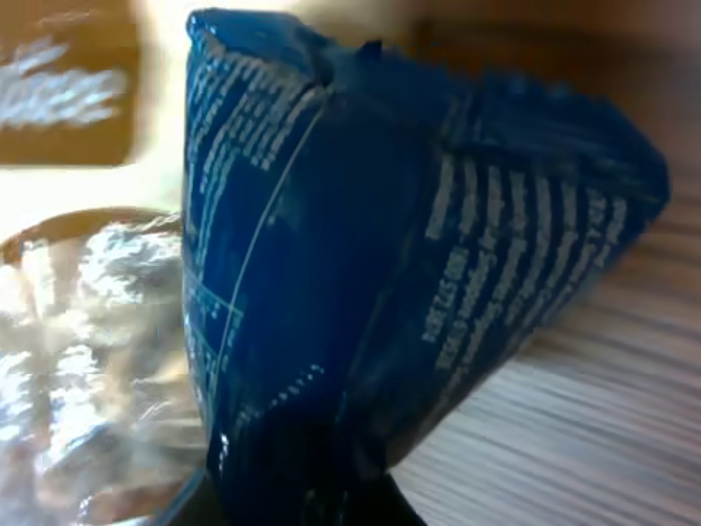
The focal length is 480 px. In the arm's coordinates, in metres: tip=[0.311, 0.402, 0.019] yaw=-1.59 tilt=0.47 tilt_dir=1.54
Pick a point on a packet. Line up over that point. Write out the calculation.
Packet: pixel (418, 199)
Where the gripper would land: (339, 369)
Error right in the image ≈ 0.020 m
Error up in the image ≈ 0.052 m
Image right, in the arm's axes = (cos(yaw), sin(yaw)) = (cos(-1.59), sin(-1.59)) = (-0.019, -1.000)
Image up, in the arm's axes = (-sin(yaw), cos(yaw)) = (1.000, -0.019)
Move = error right × image right + error up × image up = 0.020 × (-0.019, -1.000) + 0.052 × (1.000, -0.019) = (0.052, -0.021) m
New position = tip + move = (0.311, 0.402) + (0.052, -0.021) = (0.363, 0.381) m
Distance to move = √(0.052² + (-0.021)²) = 0.056 m
Lined up before the move (within 0.02 m)? 0.056 ≥ 0.02, so no
